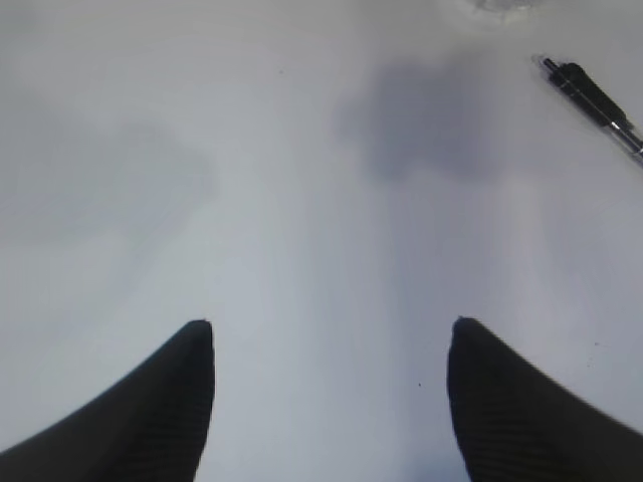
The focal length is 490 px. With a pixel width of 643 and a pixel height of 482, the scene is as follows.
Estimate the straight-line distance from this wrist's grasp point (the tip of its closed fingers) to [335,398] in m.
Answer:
0.183

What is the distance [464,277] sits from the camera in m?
0.290

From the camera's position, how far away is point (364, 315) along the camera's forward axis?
0.288m

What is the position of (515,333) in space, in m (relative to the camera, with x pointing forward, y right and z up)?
(0.293, 0.114, -0.064)

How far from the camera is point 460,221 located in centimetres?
28.9

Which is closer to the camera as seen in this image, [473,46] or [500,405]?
[500,405]

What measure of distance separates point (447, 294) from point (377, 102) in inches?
4.68

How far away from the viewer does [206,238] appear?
11.14 inches

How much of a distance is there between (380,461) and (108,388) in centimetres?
16.3

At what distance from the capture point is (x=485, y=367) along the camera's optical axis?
0.311 ft

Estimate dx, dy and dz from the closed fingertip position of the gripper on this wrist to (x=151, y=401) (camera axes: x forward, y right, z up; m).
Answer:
(-0.037, -0.031, 0.002)

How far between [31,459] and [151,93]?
0.244m

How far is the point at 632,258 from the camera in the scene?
29.4 centimetres

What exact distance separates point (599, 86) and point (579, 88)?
1.7 cm

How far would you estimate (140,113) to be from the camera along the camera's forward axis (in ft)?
0.916

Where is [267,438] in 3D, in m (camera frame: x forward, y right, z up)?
(0.289, -0.031, -0.124)

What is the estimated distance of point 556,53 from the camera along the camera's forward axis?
0.288m

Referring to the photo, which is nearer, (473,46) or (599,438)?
(599,438)

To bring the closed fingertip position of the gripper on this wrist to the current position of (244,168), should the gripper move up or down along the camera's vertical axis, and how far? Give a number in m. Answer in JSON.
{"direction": "up", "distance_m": 0.064}

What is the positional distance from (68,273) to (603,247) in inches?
12.14

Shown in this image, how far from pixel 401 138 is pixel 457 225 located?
0.061 metres

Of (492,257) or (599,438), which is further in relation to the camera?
(492,257)

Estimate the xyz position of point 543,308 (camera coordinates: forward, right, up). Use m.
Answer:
(0.293, 0.130, -0.050)

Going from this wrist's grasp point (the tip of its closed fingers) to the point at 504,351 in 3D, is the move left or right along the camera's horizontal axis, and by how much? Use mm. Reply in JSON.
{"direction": "right", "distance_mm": 34}

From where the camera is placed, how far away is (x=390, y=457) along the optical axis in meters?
0.292
